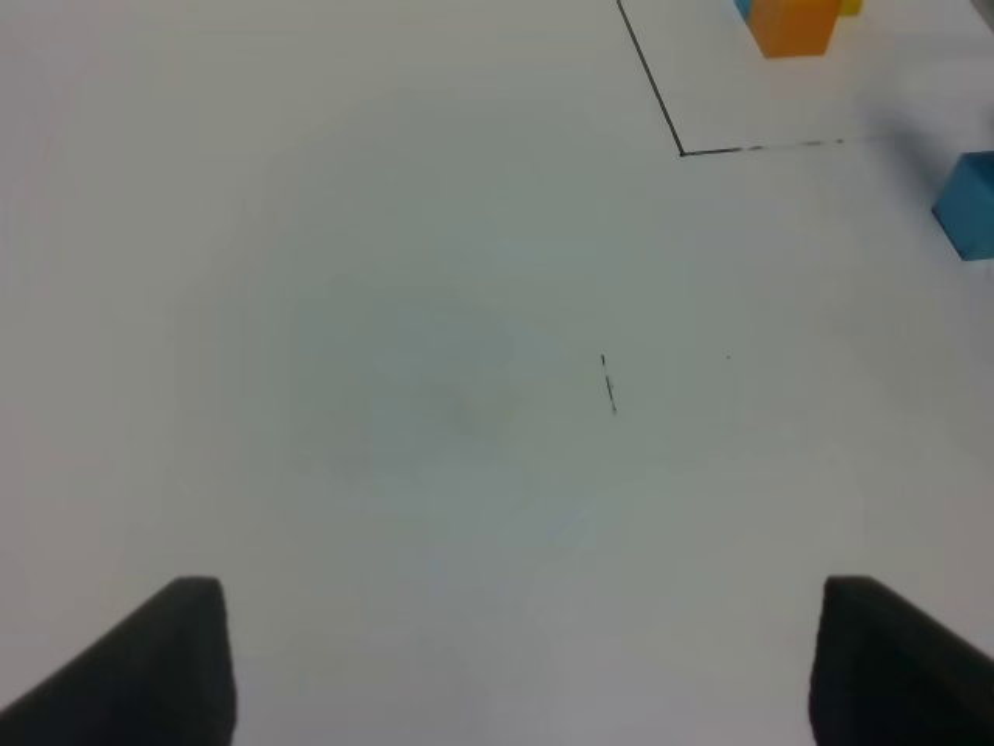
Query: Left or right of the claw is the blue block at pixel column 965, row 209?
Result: right
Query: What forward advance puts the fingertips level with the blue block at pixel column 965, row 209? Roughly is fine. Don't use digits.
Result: fifteen inches
